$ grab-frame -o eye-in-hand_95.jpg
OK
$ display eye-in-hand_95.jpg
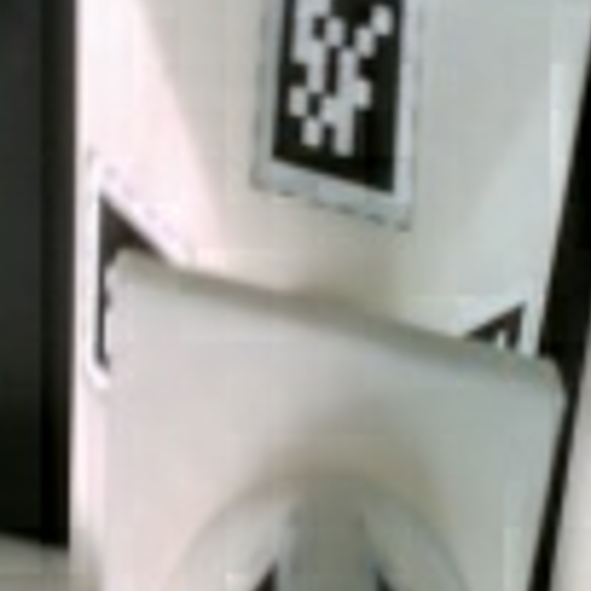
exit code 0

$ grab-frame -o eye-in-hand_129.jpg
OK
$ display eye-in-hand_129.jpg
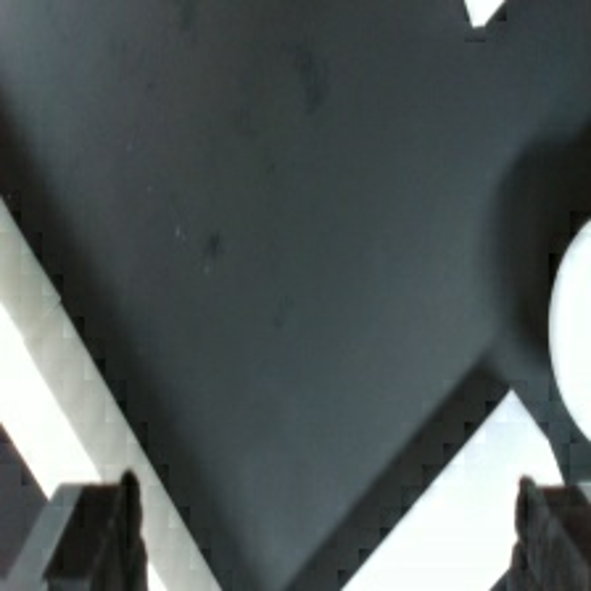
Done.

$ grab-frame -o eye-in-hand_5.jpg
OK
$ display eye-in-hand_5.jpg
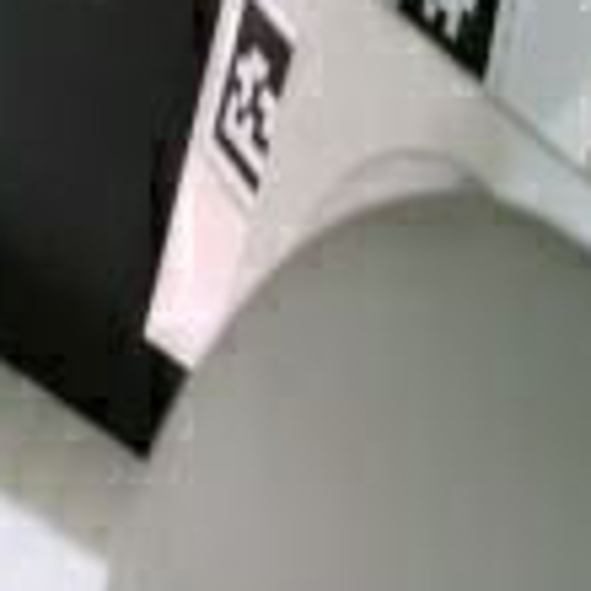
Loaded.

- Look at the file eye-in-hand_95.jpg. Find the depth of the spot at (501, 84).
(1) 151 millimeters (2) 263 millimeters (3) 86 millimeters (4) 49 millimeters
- (1)
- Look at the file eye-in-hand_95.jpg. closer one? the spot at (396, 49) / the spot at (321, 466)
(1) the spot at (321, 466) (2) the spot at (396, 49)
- (1)
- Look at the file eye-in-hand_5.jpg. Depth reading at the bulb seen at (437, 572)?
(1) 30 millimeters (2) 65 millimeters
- (2)
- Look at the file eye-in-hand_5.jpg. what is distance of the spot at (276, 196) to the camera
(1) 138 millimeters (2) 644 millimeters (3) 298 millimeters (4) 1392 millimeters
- (1)
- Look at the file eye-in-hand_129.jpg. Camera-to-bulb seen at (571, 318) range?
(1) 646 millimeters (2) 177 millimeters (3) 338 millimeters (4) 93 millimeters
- (2)
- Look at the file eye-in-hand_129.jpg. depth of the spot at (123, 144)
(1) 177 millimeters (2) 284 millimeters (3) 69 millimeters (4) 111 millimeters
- (1)
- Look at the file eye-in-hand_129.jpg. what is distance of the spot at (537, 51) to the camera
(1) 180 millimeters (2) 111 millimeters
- (1)
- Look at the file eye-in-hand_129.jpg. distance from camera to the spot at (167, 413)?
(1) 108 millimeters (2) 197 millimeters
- (2)
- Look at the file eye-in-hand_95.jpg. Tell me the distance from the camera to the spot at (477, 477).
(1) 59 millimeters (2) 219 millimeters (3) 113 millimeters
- (3)
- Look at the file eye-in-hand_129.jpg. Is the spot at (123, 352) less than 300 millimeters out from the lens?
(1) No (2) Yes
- (2)
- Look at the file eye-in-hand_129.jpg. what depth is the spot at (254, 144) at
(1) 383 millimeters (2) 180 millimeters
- (2)
